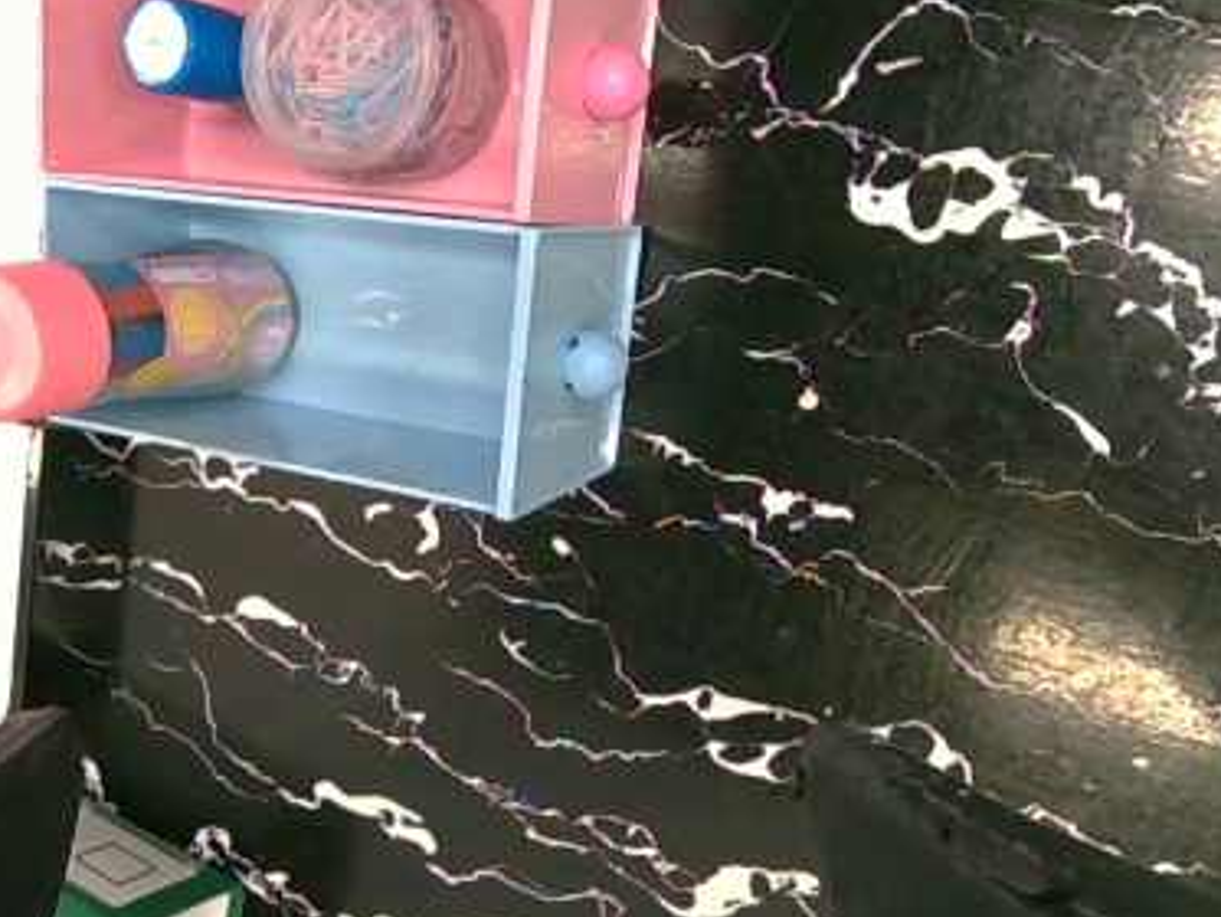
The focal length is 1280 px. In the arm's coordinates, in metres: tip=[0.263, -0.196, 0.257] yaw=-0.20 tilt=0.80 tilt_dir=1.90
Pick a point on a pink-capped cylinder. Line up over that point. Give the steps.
Pink-capped cylinder: pixel (109, 332)
Going straight down, the gripper lands at: (847, 500)
Gap right in the picture ≈ -0.182 m
Gap up in the picture ≈ 0.044 m
Picture right, in the arm's axes = (cos(yaw), sin(yaw)) = (cos(-0.20), sin(-0.20)) = (0.980, -0.199)
Picture up, in the arm's axes = (-sin(yaw), cos(yaw)) = (0.199, 0.980)
Move = gap right × picture right + gap up × picture up = -0.182 × (0.980, -0.199) + 0.044 × (0.199, 0.980) = (-0.170, 0.079) m
New position = tip + move = (0.263, -0.196) + (-0.170, 0.079) = (0.093, -0.117) m
Distance to move = √((-0.170)² + 0.079²) = 0.187 m
Lined up before moving (within 0.02 m)? 0.187 ≥ 0.02, so no
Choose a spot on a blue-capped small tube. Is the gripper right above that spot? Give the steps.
Blue-capped small tube: pixel (181, 44)
Going straight down, the gripper lands at: (847, 500)
Gap right in the picture ≈ -0.177 m
Gap up in the picture ≈ 0.123 m
Picture right, in the arm's axes = (cos(yaw), sin(yaw)) = (cos(-0.20), sin(-0.20)) = (0.980, -0.199)
Picture up, in the arm's axes = (-sin(yaw), cos(yaw)) = (0.199, 0.980)
Move = gap right × picture right + gap up × picture up = -0.177 × (0.980, -0.199) + 0.123 × (0.199, 0.980) = (-0.149, 0.156) m
New position = tip + move = (0.263, -0.196) + (-0.149, 0.156) = (0.114, -0.040) m
Distance to move = √((-0.149)² + 0.156²) = 0.216 m
Lined up (within 0.02 m)? 0.216 ≥ 0.02, so no
